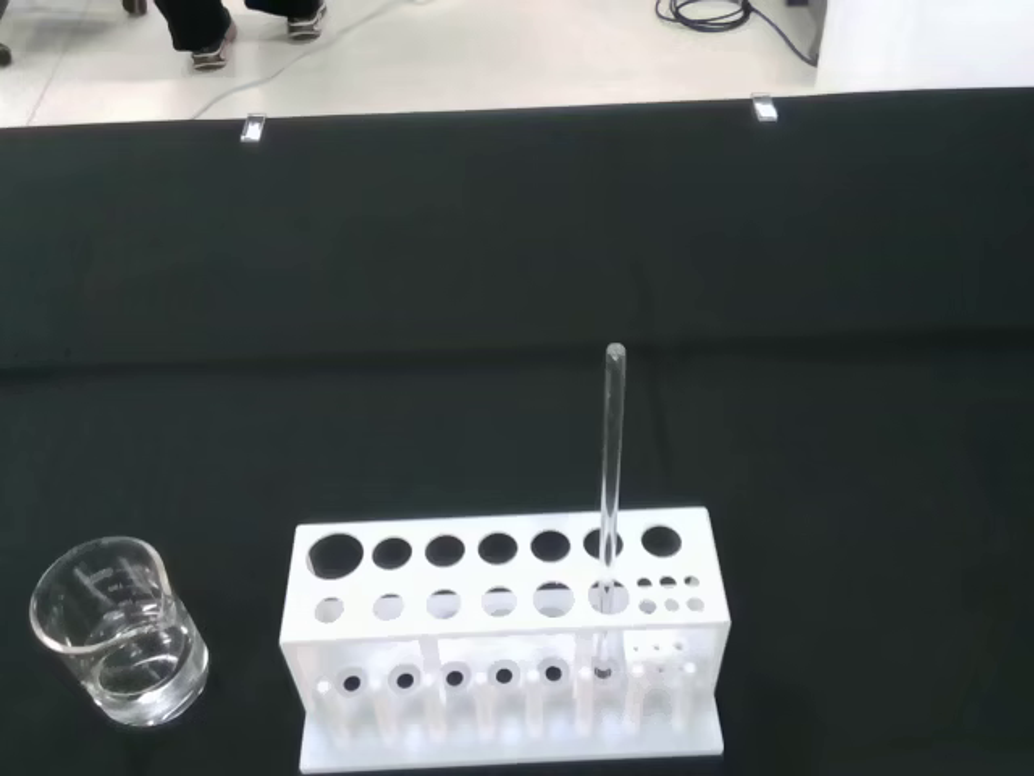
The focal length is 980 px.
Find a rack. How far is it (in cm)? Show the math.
Position in the image: (501, 634)
Endpoints: (282, 649), (727, 630)
Span in the image = sqrt((727 - 282)^2 + (649 - 630)^2) = 445 px
Actual span: about 22.7 cm
Depth = focal length * actual span / span in the image = 980 * 22.7 / 445 = 50.0 cm
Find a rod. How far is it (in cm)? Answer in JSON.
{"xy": [613, 461], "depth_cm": 44.7}
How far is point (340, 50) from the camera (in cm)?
248.1
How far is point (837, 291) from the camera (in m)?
0.794
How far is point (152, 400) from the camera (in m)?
0.728
